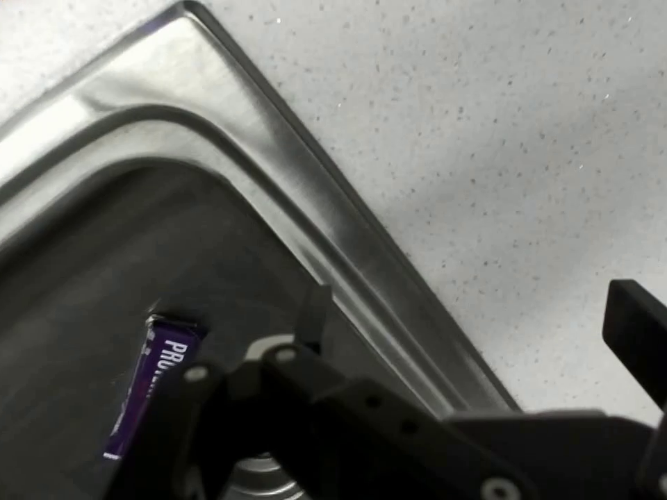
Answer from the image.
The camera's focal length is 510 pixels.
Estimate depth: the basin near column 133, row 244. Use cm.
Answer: ~40.5 centimeters.
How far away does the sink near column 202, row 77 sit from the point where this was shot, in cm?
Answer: ~25.0 centimeters.
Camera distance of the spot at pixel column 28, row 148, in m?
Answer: ~0.253 meters.
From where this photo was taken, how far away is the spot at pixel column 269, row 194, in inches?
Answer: ~10.9 inches.
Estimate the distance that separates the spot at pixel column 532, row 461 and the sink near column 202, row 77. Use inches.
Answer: ~8.9 inches.
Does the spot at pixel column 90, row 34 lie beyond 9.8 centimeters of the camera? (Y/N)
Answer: Y.
